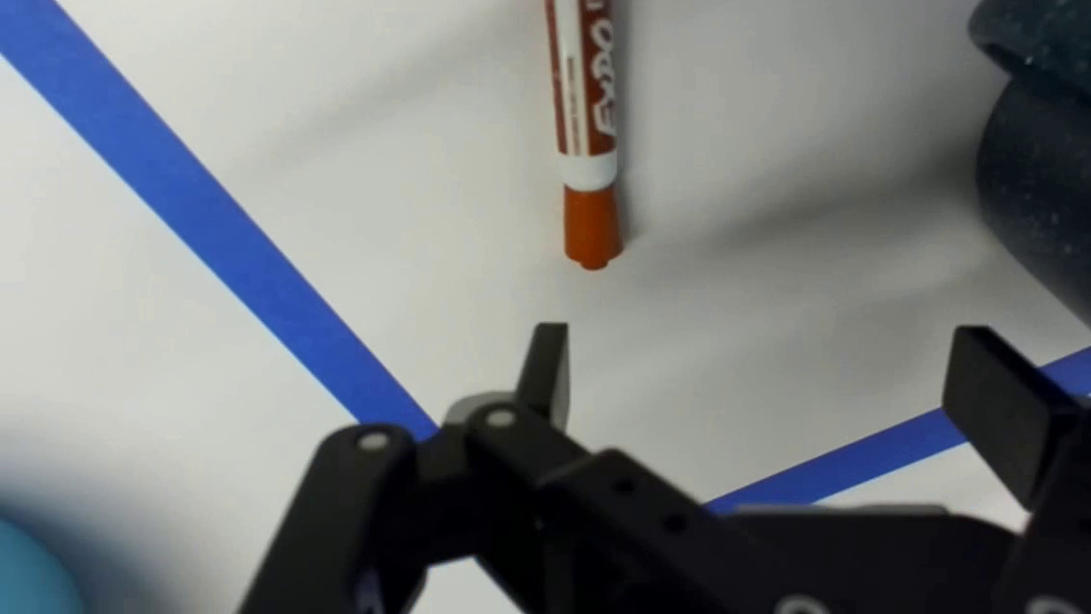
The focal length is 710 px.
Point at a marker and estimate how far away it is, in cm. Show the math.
Pixel: (575, 157)
Endpoints: (554, 96), (615, 91)
Apparent size = √((615 − 554)² + (96 − 91)²) = 61 px
Physical size ≈ 1.7 cm
Distance = focal length × physical size ÷ apparent size = 710 × 1.7 ÷ 61 = 19.8 cm
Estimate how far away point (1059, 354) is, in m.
0.266
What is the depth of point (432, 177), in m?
0.217
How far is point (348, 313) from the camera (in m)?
0.239
